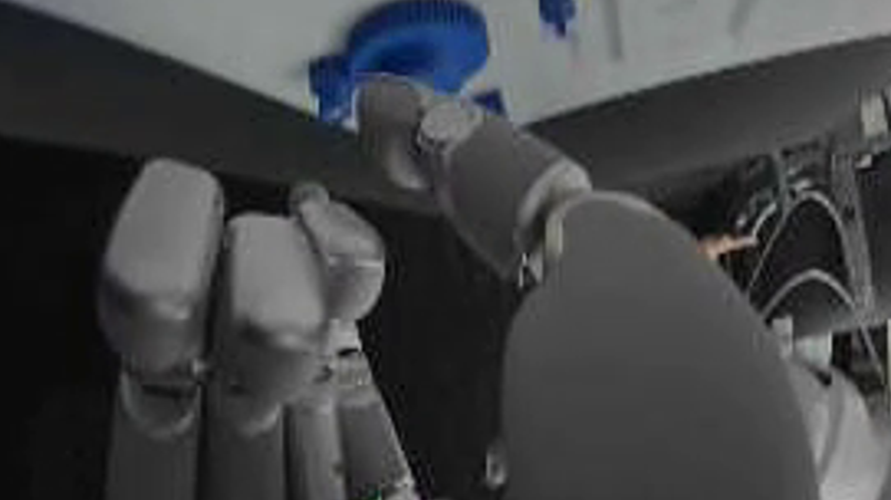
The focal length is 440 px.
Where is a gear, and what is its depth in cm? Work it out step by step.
Location: (409, 57)
Endpoints: (346, 42), (488, 42)
Span in pixels = 488 - 346 = 142 px
True span ≈ 5.6 cm
Depth = focal length * true span / span in pixels = 440 * 5.6 / 142 = 17.4 cm
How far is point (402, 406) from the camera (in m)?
1.13
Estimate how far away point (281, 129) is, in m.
0.27
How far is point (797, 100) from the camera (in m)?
0.32
